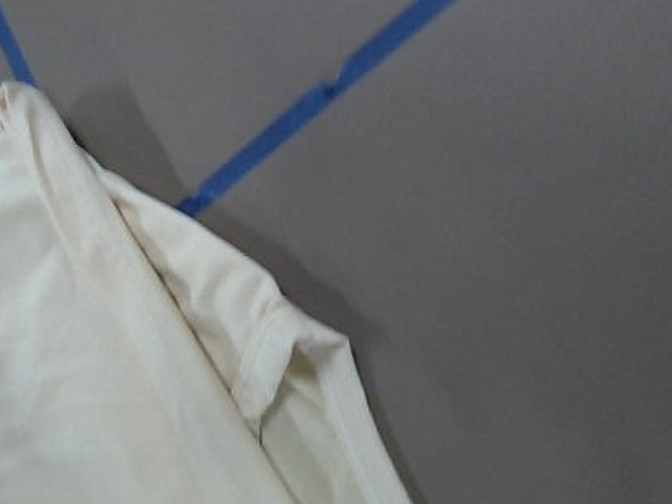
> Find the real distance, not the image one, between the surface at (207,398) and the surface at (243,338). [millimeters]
29 millimeters
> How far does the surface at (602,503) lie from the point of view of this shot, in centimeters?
22.7 centimeters
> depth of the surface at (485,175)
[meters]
0.249 meters
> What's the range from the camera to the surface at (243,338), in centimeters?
28.1 centimeters
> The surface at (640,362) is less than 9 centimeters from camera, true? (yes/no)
No
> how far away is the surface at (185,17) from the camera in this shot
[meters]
0.311 meters
